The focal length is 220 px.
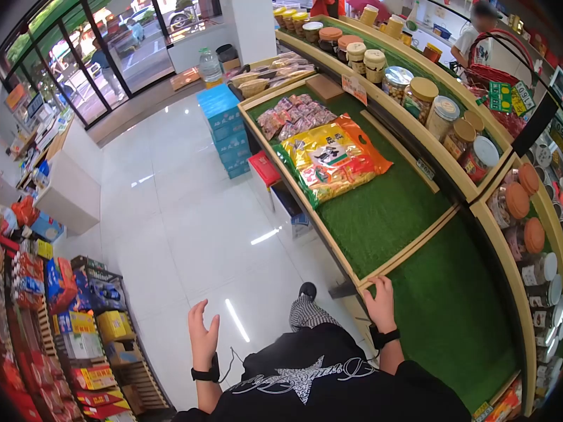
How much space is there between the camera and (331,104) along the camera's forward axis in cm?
109.6

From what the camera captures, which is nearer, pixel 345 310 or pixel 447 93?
pixel 447 93

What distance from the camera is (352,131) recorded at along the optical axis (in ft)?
3.209

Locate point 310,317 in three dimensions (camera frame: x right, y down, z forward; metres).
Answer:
(0.109, 0.397, 0.731)

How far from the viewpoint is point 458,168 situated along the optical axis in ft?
1.461

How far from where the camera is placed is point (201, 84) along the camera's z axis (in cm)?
272.5

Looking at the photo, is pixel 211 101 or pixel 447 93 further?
pixel 211 101

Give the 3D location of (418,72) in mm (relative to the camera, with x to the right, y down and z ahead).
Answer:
(562, -557, 605)

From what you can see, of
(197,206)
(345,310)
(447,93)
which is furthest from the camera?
(197,206)

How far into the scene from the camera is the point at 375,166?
901 mm

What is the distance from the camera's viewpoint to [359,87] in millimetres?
622

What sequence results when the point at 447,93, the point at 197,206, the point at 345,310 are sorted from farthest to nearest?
1. the point at 197,206
2. the point at 345,310
3. the point at 447,93

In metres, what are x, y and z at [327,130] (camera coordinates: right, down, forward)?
(0.231, -0.399, 1.002)

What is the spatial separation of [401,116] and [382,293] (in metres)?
0.523

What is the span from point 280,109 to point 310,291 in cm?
111.5

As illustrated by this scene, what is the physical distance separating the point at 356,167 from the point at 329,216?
25.3cm

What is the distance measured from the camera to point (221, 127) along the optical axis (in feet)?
4.215

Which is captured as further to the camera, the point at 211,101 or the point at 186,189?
the point at 186,189

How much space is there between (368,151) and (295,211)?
50.9 cm

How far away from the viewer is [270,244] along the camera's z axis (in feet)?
5.106

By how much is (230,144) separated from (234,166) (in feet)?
0.805

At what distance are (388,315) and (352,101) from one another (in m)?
1.098

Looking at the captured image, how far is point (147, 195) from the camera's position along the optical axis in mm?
1699
